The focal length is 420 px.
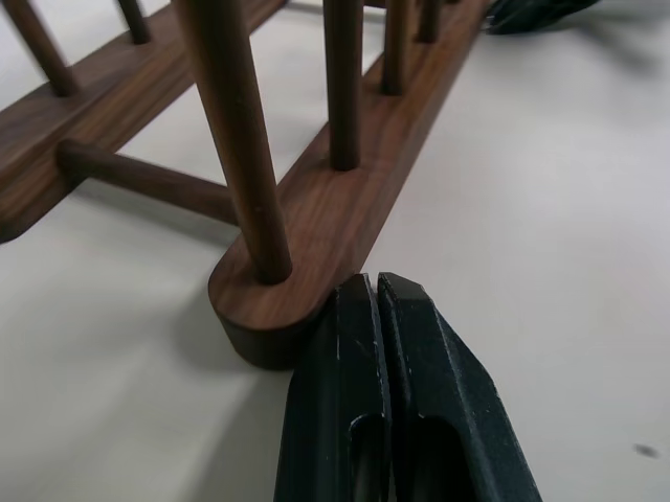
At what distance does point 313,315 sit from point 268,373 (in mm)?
20

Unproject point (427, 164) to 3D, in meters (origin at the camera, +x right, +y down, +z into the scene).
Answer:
(0.030, -0.028, 0.133)

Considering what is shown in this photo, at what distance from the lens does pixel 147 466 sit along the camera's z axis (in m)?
0.078

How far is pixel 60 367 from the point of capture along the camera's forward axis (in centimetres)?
9.1

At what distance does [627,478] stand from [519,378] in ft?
0.078

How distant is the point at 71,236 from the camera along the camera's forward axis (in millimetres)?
117

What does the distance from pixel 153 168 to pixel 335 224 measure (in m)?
0.063

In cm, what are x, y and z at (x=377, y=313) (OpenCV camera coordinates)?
(0.8, 1.2, 8.1)

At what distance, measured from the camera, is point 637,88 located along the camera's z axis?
0.152 meters

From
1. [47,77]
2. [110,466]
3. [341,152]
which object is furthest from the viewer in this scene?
[47,77]

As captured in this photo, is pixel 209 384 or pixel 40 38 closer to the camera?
pixel 209 384

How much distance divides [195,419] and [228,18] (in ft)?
0.240

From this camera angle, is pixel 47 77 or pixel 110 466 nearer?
pixel 110 466

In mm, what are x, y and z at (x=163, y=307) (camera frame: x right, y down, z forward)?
(-42, 14, 102)

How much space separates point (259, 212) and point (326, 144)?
5.0cm

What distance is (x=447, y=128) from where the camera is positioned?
5.69 inches

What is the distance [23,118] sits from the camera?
132 mm

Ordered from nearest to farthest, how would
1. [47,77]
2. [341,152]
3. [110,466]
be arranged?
1. [110,466]
2. [341,152]
3. [47,77]

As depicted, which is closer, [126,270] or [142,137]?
[126,270]

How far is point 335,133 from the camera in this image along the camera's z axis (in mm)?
104

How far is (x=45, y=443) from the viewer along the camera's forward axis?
0.081m

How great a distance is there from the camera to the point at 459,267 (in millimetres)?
106

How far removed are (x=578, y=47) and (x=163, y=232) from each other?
0.589ft
